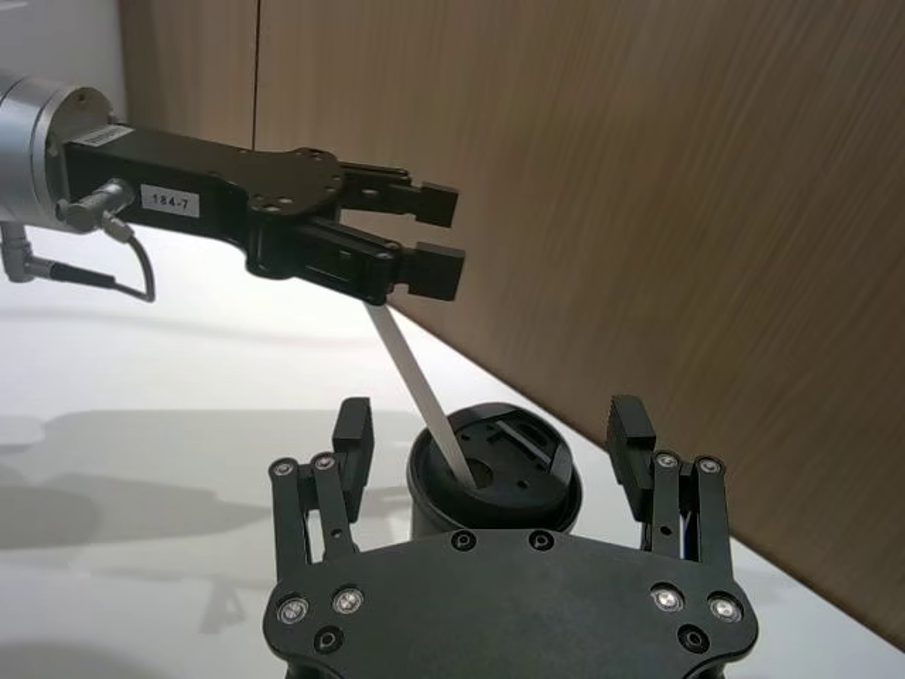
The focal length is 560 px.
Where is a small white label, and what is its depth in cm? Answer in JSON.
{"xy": [159, 198], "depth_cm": 20.6}
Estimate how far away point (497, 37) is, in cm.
43.2
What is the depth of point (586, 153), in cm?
41.2
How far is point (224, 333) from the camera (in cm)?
49.6
